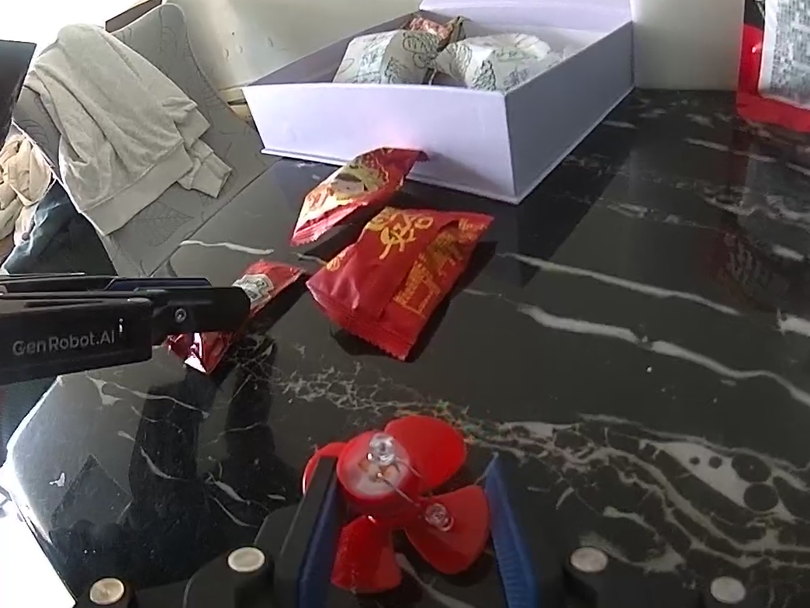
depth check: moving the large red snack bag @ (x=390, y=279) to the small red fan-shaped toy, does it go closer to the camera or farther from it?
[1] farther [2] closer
[2] closer
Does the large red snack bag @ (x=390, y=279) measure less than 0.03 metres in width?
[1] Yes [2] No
[2] No
